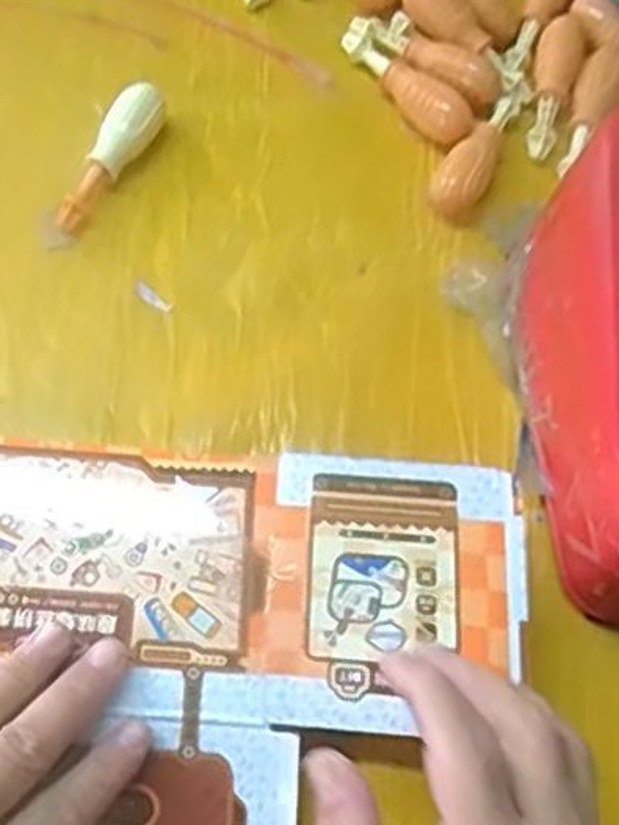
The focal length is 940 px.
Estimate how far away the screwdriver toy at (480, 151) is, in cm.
50.7
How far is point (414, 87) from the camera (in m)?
0.520
